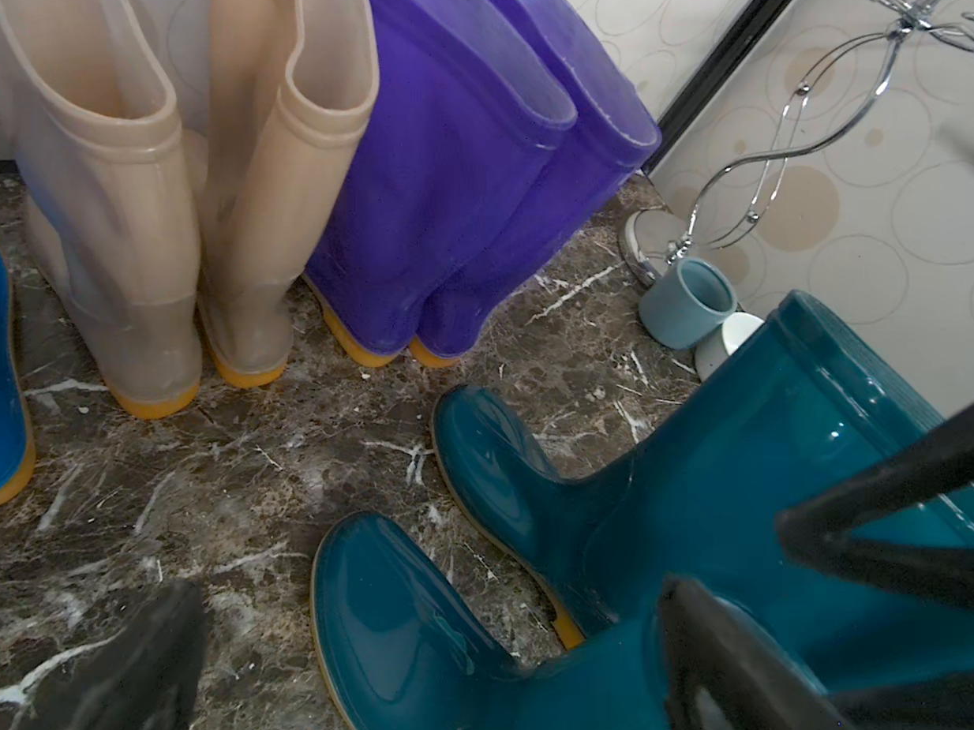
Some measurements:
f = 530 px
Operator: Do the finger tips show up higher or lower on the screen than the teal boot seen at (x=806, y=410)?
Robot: lower
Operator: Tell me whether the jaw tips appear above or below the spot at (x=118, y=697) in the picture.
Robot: above
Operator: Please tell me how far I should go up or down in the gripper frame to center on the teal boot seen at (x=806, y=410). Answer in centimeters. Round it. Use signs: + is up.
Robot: -6
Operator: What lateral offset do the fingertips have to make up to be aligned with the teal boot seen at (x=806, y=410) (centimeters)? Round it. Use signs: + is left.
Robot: -18
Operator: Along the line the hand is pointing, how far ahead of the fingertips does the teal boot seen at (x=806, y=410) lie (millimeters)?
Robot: 138
